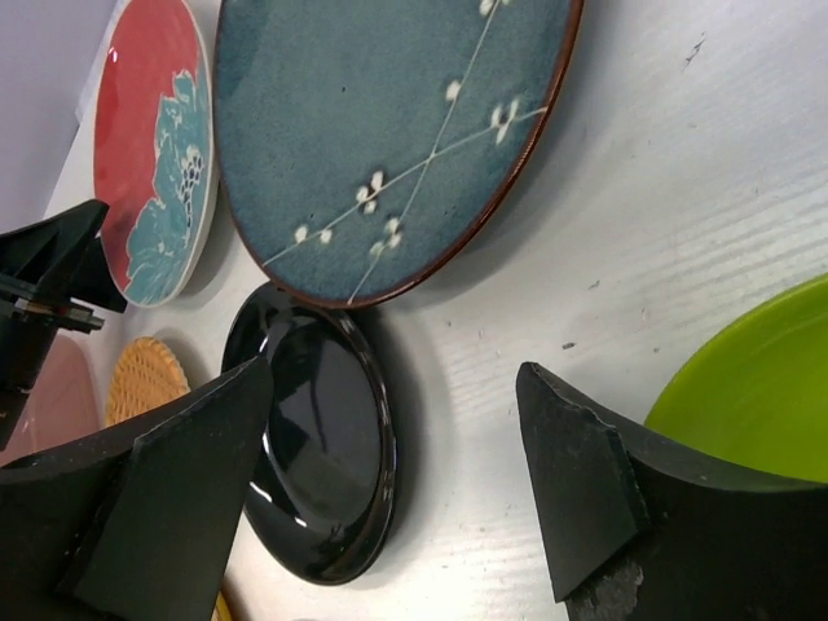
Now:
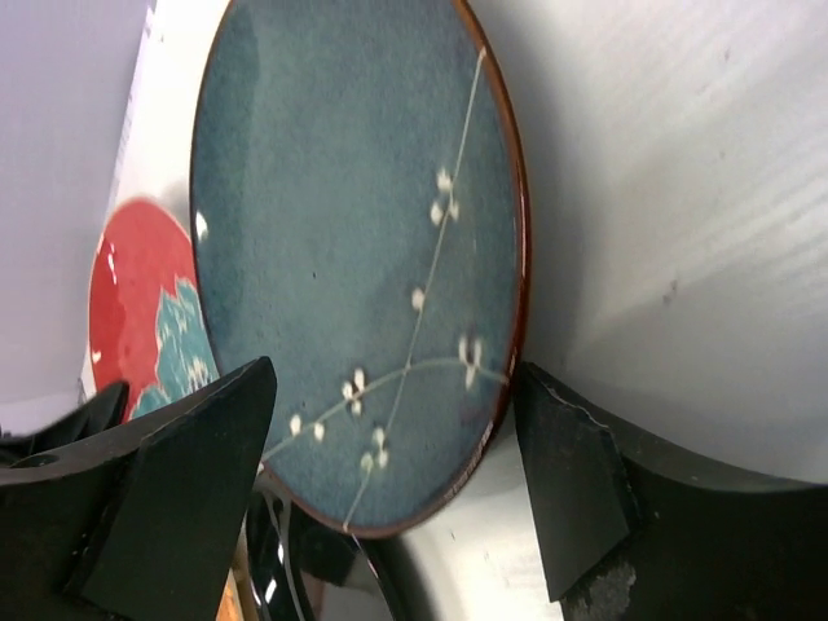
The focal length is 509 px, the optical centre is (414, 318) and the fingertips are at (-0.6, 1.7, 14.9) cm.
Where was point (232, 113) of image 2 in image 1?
out of view
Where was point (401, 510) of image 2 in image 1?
[414, 267]
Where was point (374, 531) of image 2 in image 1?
[382, 294]
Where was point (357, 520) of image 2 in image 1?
[364, 292]
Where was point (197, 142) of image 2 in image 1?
out of view
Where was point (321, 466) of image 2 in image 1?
[326, 262]
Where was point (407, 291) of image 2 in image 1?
[442, 86]
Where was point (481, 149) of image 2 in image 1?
out of view
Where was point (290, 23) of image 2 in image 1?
out of view
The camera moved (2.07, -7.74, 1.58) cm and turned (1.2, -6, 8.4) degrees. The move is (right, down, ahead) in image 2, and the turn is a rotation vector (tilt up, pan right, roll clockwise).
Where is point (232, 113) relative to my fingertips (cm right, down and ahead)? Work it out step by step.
In image 1: out of view, so can't triangulate
Depth ≈ 23.2 cm
Right of the camera ≈ -8.4 cm
Down from the camera ≈ -9.5 cm
From the fingertips = (right, down, depth) - fingertips = (-8.4, -9.5, 23.2) - (-0.6, 1.7, 14.9) = (-7.8, -11.2, 8.3) cm
Between the fingers? no
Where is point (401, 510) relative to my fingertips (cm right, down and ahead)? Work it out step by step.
In image 1: (414, 267)
Lens distortion: small
Without the rotation = (414, 267) rotated by (-1.2, 6, -8.4) degrees = (461, 274)
Parallax in y = 274 - 510 = -236 px
Pixels from centre = 274 - 318 = -44 px
Depth = (focal length * move down - pixels from centre * move ahead) / parallax = (509 * (-7.74) - (-44) * 1.58) / (-236) = (-3939.66 - (-69.52)) / (-236) = -3870.14 / (-236) = 16.4 cm
Right of the camera = (x - centre x) * depth / focal length = (401 - 414) * 16.4 / 509 = -0.4 cm
Down from the camera = (y - centre y) * depth / focal length = (510 - 318) * 16.4 / 509 = 6.2 cm
From the fingertips = (right, down, depth) - fingertips = (-0.4, 6.2, 16.4) - (-0.6, 1.7, 14.9) = (0.2, 4.5, 1.5) cm
Between the fingers? no
